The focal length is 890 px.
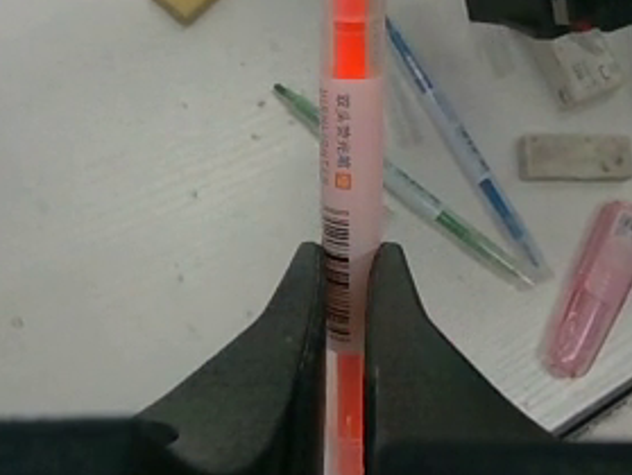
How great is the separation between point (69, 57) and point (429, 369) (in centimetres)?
33.0

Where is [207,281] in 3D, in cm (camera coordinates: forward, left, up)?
(37.8, 4.5, -1.8)

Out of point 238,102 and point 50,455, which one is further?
point 238,102

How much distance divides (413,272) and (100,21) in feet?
0.580

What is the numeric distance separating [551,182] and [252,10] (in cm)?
16.0

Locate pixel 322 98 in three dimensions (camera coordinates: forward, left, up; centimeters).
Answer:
(12.7, -0.1, 2.0)

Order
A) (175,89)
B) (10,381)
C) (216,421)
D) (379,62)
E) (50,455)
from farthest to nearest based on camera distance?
(175,89) > (10,381) > (379,62) > (216,421) > (50,455)

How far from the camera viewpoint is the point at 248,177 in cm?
38.9

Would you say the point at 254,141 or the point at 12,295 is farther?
the point at 254,141

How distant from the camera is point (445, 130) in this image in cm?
40.0

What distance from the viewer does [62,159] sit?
14.94 inches

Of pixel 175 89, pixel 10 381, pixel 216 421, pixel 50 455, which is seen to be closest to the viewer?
pixel 50 455

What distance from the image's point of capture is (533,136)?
15.76 inches

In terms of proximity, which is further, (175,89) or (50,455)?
(175,89)

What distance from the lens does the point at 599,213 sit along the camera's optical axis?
407mm

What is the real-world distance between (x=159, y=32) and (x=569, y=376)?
237 mm

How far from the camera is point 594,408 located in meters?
0.390

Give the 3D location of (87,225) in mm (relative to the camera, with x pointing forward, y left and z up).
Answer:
(376, 94, 6)

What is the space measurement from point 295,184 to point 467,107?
0.090m

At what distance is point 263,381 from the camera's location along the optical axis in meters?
0.093

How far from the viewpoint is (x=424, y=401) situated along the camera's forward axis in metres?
0.084

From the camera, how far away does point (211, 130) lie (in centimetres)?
39.0

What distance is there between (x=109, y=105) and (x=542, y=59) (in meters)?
0.201
